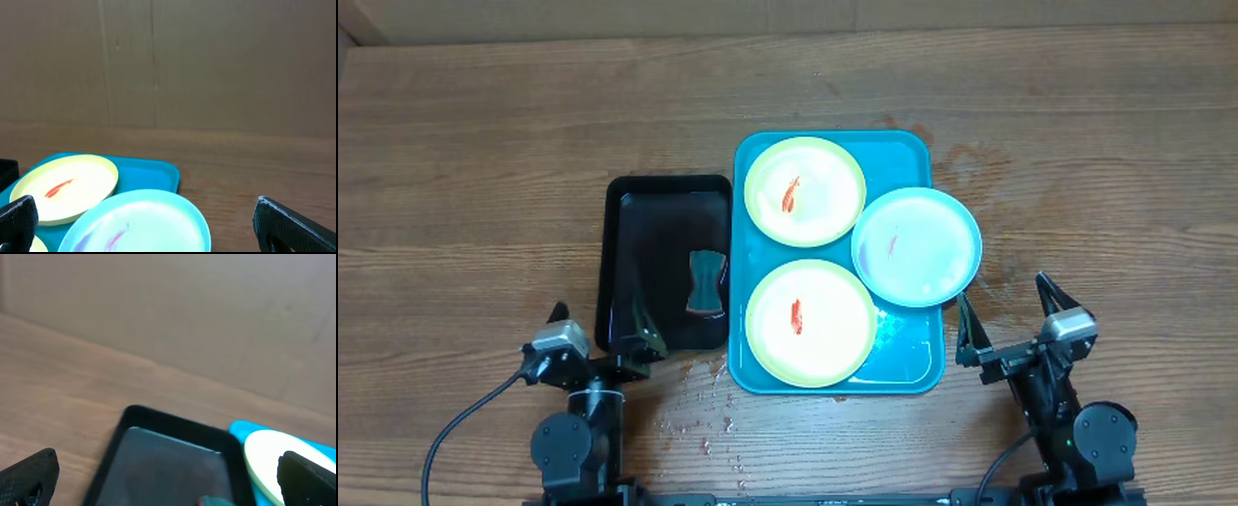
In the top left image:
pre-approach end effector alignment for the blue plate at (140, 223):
left: 0.007 meters, then down: 0.189 meters
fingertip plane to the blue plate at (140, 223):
0.162 meters
